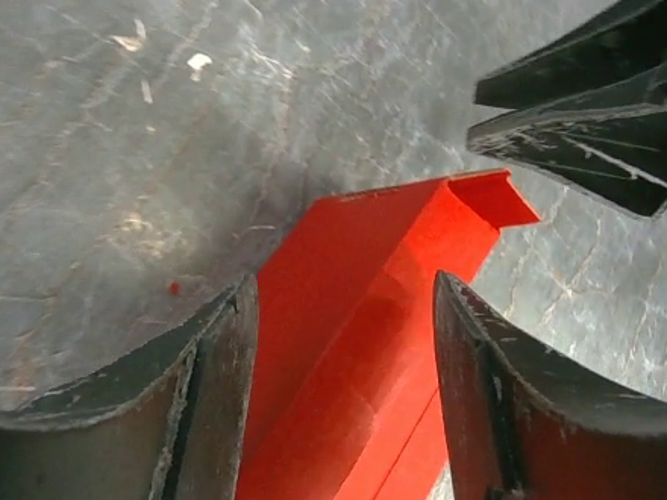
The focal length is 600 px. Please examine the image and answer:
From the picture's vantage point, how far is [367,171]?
0.255 m

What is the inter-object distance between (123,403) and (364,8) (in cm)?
22.3

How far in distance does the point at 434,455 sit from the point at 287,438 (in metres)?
0.055

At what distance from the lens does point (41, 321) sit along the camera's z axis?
189 mm

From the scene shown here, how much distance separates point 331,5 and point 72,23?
0.105m

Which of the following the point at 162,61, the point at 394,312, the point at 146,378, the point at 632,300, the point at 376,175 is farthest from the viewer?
the point at 632,300

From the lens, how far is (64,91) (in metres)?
0.191

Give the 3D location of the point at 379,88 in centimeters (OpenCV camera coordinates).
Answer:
(2.1, -7.2, 25.9)

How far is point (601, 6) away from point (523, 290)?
18.7cm

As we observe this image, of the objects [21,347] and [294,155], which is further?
[294,155]

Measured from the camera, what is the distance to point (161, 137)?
8.18 inches

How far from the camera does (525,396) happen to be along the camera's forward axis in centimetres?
7.4

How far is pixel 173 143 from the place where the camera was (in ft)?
0.689

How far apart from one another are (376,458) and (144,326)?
0.304ft

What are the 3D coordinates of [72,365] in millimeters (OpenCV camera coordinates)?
(-83, 37, 193)

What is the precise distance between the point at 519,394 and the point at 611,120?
163 millimetres

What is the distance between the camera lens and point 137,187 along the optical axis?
0.668 feet

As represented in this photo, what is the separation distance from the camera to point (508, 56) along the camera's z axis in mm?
304

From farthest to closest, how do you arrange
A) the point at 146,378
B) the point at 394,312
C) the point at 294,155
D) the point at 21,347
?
the point at 294,155
the point at 21,347
the point at 394,312
the point at 146,378

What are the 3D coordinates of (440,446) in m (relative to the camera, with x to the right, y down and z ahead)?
(0.032, 0.058, 0.178)

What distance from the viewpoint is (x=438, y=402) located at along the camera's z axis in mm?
175

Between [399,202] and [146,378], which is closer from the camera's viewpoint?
[146,378]

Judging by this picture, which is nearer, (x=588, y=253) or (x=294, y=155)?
(x=294, y=155)
